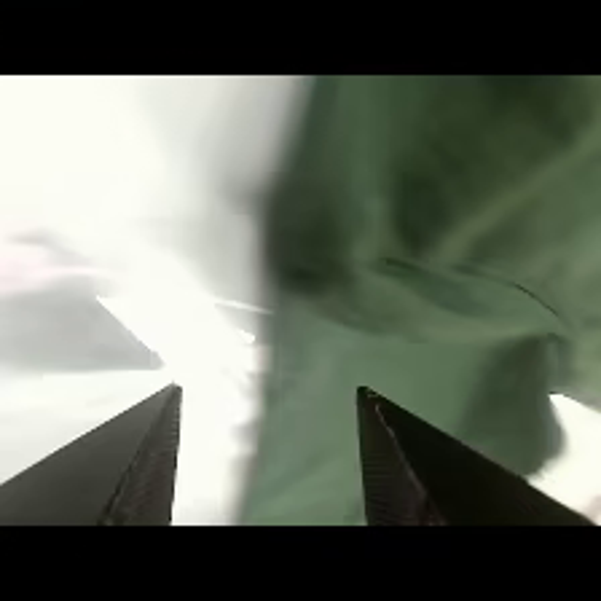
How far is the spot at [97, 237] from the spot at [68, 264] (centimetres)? Somewhere around 0.9 cm.
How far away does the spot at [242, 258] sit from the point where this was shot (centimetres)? It's 17.4 cm away.
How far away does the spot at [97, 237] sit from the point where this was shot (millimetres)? The depth is 146 mm.
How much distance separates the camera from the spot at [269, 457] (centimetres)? I'd say 24.7 cm.
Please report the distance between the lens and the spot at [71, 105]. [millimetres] About 125 mm from the camera.
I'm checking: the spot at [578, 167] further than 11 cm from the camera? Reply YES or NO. YES
